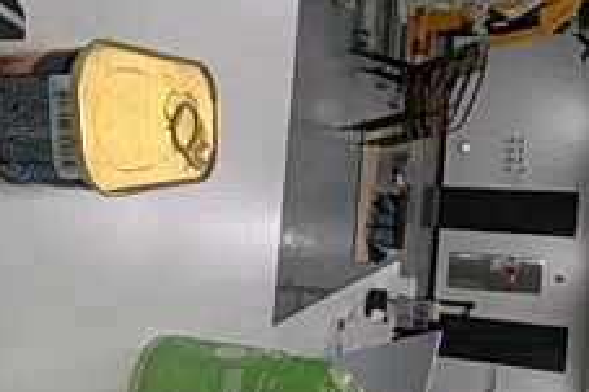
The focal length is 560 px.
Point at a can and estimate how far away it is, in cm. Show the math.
Pixel: (97, 112)
Endpoints: (98, 42), (98, 190)
Apparent span = 190 - 42 = 148 px
True span ≈ 5.2 cm
Distance = focal length * true span / apparent span = 560 * 5.2 / 148 = 19.7 cm
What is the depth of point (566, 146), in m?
7.333
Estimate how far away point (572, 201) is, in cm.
734.1
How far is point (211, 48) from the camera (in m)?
0.375
